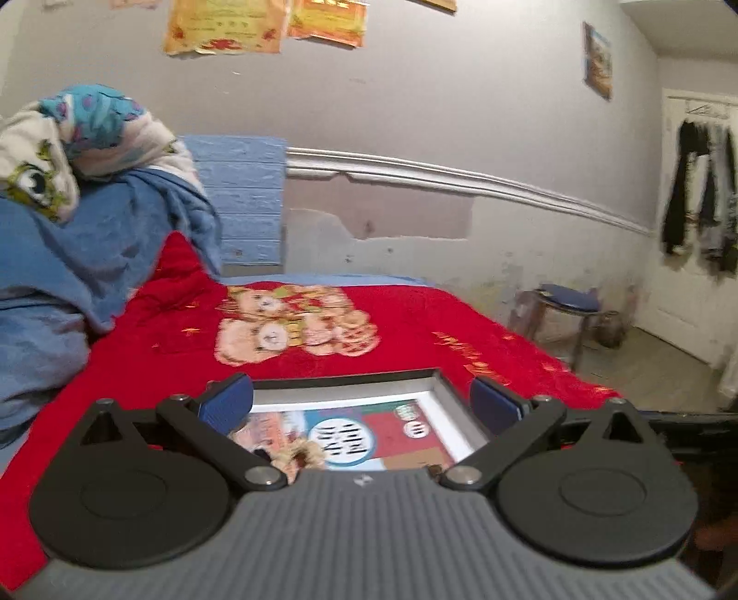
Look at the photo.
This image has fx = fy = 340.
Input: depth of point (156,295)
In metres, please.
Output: 0.596 metres.
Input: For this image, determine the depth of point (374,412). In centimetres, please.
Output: 42.7 centimetres.
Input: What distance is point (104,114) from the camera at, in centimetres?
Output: 44.4 centimetres.
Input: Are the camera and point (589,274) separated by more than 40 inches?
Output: Yes.
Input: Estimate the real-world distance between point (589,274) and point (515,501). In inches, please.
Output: 84.9 inches.
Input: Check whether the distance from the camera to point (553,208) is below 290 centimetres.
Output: Yes.
